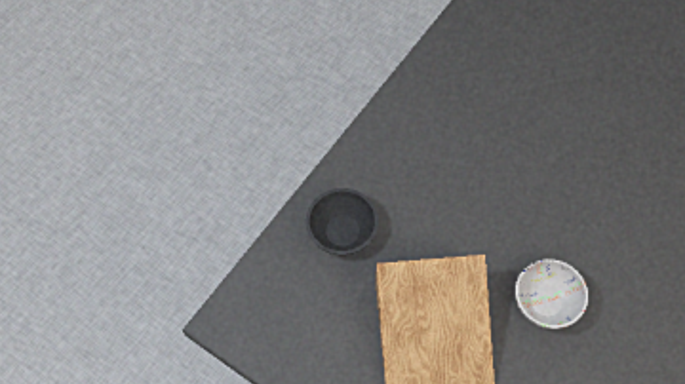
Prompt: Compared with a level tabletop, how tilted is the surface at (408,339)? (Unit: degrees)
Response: About 26°

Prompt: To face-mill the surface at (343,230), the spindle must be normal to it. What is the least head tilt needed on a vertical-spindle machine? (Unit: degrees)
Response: About 0°

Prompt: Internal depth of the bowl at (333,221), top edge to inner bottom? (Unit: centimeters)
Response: About 3.1 cm

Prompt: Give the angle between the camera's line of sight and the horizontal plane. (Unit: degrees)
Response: About 64°

